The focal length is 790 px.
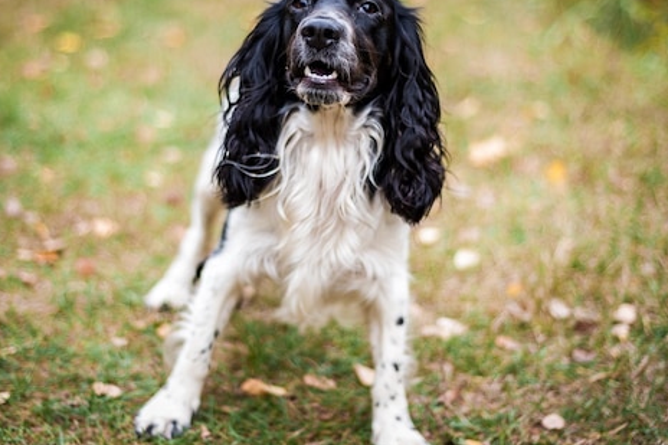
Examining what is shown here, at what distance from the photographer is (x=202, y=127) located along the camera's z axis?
5.87 m

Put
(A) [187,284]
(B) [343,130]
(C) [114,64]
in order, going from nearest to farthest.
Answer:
1. (B) [343,130]
2. (A) [187,284]
3. (C) [114,64]

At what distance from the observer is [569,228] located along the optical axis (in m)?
4.60

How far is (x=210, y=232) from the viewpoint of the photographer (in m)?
4.16

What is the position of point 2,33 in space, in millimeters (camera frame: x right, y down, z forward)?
(-2902, -1649, 6856)

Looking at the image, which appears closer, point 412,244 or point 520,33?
point 412,244

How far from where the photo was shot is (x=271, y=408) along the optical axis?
3.39 metres

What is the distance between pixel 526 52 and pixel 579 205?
2463 mm

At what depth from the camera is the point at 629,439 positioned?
3.25m

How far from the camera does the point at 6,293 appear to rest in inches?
155

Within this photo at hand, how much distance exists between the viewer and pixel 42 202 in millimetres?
4739

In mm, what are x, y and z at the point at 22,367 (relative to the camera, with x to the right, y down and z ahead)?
(-1345, 627, 3430)

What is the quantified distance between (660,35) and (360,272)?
4282mm

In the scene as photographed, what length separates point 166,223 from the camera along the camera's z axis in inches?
187

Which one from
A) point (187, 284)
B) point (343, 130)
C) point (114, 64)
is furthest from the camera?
point (114, 64)

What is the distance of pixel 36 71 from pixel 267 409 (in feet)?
13.7

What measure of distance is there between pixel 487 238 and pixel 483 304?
2.00ft

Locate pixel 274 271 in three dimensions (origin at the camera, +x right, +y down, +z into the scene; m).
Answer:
(-0.24, 0.20, 3.23)

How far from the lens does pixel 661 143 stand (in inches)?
205

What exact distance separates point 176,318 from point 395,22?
1825 millimetres

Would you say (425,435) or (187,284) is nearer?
(425,435)

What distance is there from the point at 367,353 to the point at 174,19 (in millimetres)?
5067

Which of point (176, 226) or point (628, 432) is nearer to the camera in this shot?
point (628, 432)
